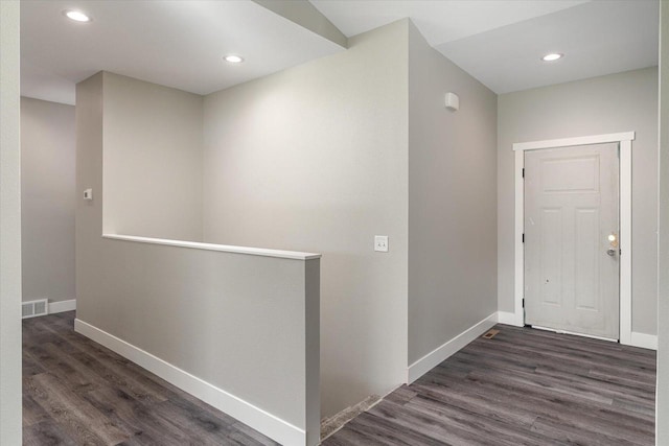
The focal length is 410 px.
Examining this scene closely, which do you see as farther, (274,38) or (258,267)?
(274,38)

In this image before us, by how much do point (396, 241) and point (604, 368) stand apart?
200 centimetres

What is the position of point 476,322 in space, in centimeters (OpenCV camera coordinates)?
(140, 98, 406)

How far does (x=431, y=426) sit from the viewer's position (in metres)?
2.40

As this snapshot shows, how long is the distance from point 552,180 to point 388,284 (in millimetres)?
2372

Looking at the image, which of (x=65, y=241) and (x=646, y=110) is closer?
(x=646, y=110)

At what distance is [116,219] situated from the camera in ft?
12.9

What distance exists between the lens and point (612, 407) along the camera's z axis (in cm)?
262

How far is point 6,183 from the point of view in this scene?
1131 millimetres

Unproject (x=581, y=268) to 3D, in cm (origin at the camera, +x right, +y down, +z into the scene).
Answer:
(247, 46, 409)

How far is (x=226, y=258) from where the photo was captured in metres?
2.59

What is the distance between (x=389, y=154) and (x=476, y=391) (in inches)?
70.3

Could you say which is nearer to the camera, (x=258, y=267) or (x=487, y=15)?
(x=258, y=267)

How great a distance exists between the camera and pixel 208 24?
2805 millimetres

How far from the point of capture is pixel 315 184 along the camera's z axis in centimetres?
353

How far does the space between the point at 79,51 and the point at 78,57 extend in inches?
6.6

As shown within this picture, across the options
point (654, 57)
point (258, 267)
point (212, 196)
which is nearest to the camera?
point (258, 267)

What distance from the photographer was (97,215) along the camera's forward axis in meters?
3.94

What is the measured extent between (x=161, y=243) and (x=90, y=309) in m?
1.63

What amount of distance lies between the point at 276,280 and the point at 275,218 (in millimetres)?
1655

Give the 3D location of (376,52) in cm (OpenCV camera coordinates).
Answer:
(32, -127, 306)

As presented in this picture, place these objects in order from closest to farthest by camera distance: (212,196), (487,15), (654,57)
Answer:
(487,15)
(654,57)
(212,196)

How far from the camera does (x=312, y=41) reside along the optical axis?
10.1 feet
